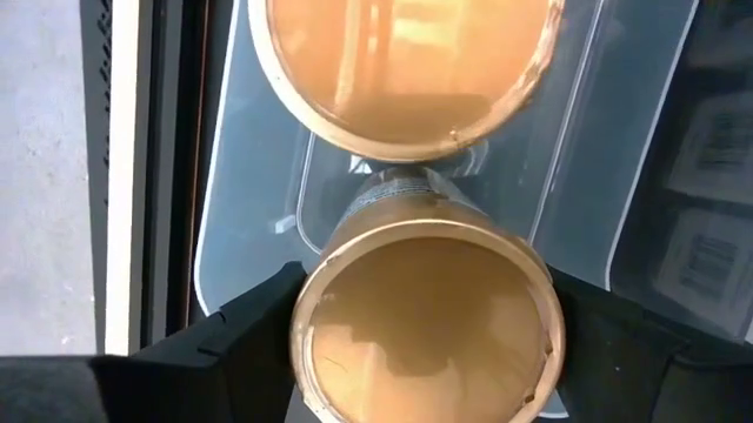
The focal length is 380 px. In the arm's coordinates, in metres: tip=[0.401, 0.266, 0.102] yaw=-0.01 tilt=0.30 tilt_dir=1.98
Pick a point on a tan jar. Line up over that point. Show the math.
Tan jar: pixel (426, 317)
Going straight down, the gripper lands at: (415, 280)
Gap right in the picture: about 0.003 m
Gap up in the picture: about 0.001 m
Picture right, in the arm's axes = (cos(yaw), sin(yaw)) = (cos(-0.01), sin(-0.01)) = (1.000, -0.010)
Picture up, in the arm's axes = (-sin(yaw), cos(yaw)) = (0.010, 1.000)
Move = gap right * picture right + gap up * picture up = 0.003 * (1.000, -0.010) + 0.001 * (0.010, 1.000) = (0.003, 0.001) m
Target = tip + move = (0.401, 0.266) + (0.003, 0.001) = (0.404, 0.267) m
Distance to move = sqrt(0.003^2 + 0.001^2) = 0.003 m
Lined up before moving (within 0.02 m)? 0.003 < 0.02, so yes
